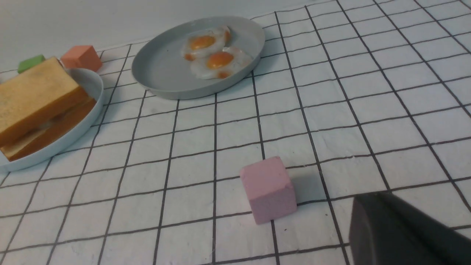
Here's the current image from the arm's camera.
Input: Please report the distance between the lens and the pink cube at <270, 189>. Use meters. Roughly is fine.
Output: approximately 0.25 meters
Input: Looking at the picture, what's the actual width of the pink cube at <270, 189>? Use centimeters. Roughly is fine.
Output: approximately 3 centimeters
